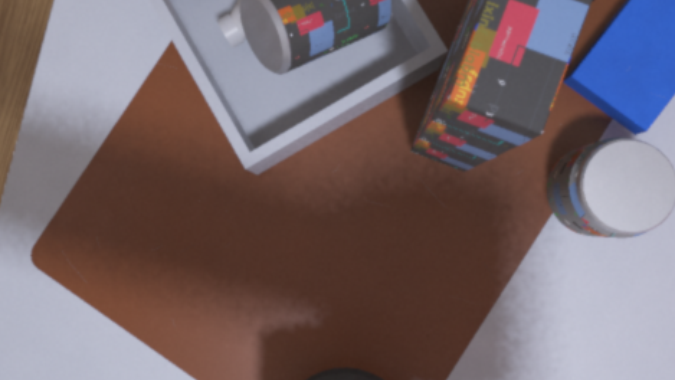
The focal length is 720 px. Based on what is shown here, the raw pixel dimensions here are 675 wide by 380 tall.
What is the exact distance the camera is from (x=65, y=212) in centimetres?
69.5

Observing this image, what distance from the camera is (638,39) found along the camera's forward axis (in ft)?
2.159

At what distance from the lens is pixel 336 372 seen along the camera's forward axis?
658mm

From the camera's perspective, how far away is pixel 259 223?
689mm

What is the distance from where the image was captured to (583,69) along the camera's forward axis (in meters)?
0.658

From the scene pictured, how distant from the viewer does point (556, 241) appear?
681 millimetres

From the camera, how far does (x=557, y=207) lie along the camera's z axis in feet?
2.141
